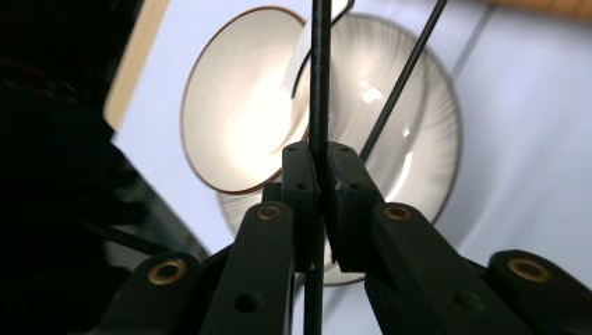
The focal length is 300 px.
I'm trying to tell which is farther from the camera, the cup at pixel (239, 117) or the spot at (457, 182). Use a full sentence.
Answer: Of the cup at pixel (239, 117) and the spot at (457, 182), the more distant from the viewpoint is the cup at pixel (239, 117).
